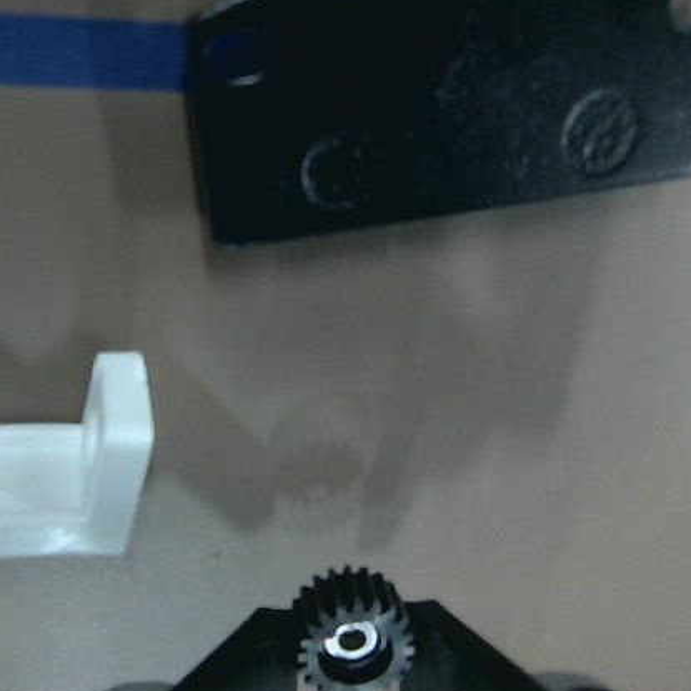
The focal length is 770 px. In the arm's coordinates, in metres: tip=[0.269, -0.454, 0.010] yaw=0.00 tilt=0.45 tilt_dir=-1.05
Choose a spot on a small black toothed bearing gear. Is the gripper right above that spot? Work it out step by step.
Small black toothed bearing gear: at (355, 648)
Going straight down, the gripper lands at: (321, 576)
Offset right in the picture ≈ -0.002 m
Offset up in the picture ≈ 0.012 m (as if seen from straight overhead; perspective puts the point's pixel below the landing spot)
Picture right, in the arm's axes = (cos(yaw), sin(yaw)) = (cos(0.00), sin(0.00)) = (1.000, 0.000)
Picture up, in the arm's axes = (-sin(yaw), cos(yaw)) = (0.000, 1.000)
Move = offset right * picture right + offset up * picture up = -0.002 * (1.000, 0.000) + 0.012 * (0.000, 1.000) = (-0.002, 0.012) m
Target = tip + move = (0.269, -0.454) + (-0.002, 0.012) = (0.267, -0.442) m
Length of the move = sqrt((-0.002)^2 + 0.012^2) = 0.012 m
Lined up (within 0.02 m)? 0.012 < 0.02, so yes
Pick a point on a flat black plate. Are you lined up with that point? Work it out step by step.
Flat black plate: at (455, 95)
Going straight down, the gripper lands at: (321, 576)
Offset right in the picture ≈ 0.017 m
Offset up in the picture ≈ 0.106 m
Picture right, in the arm's axes = (cos(yaw), sin(yaw)) = (cos(0.00), sin(0.00)) = (1.000, 0.000)
Picture up, in the arm's axes = (-sin(yaw), cos(yaw)) = (0.000, 1.000)
Move = offset right * picture right + offset up * picture up = 0.017 * (1.000, 0.000) + 0.106 * (0.000, 1.000) = (0.017, 0.106) m
Target = tip + move = (0.269, -0.454) + (0.017, 0.106) = (0.286, -0.348) m
Length of the move = sqrt(0.017^2 + 0.106^2) = 0.107 m
Lined up (within 0.02 m)? 0.107 >= 0.02, so no
